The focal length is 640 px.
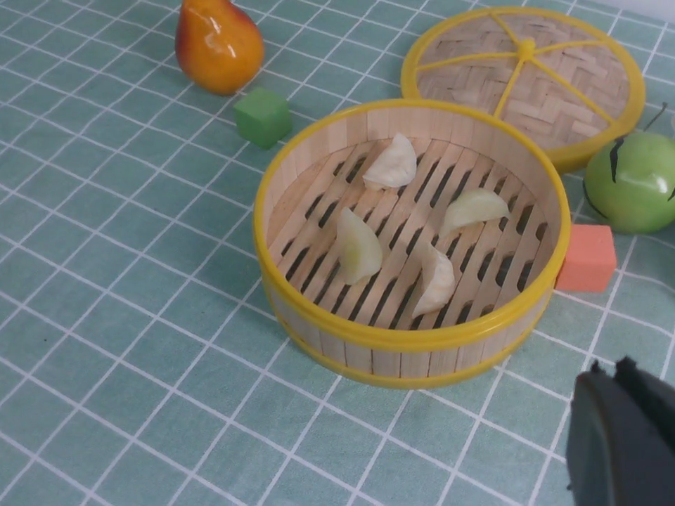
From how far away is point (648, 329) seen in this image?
0.441m

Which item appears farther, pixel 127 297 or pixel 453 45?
pixel 453 45

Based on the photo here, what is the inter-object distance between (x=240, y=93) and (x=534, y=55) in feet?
0.913

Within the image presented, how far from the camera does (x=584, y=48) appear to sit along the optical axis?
597 mm

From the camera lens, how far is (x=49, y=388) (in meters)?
0.450

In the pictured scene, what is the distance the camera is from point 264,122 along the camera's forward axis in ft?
1.804

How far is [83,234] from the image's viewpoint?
0.534 m

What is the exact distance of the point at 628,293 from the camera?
0.461 metres

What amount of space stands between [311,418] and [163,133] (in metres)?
0.319

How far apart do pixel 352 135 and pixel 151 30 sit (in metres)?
0.320

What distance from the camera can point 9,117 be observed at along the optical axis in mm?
634

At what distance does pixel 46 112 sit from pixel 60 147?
0.059m

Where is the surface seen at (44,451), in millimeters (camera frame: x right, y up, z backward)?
(-190, -130, -422)

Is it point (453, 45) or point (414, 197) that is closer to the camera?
point (414, 197)

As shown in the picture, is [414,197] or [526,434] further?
[414,197]

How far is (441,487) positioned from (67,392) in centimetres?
26.0

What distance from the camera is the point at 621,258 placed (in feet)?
1.575

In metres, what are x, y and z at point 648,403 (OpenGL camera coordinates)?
(0.047, -0.023, -0.094)

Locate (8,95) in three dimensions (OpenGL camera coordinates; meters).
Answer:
(-0.327, 0.157, -0.655)

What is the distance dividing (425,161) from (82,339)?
0.968ft

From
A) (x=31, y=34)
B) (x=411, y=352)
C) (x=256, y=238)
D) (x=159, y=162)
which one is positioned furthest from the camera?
(x=31, y=34)

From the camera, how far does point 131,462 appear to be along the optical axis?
0.413 m

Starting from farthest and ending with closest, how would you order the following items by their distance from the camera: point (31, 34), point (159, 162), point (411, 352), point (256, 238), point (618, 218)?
point (31, 34) > point (159, 162) > point (618, 218) > point (256, 238) > point (411, 352)
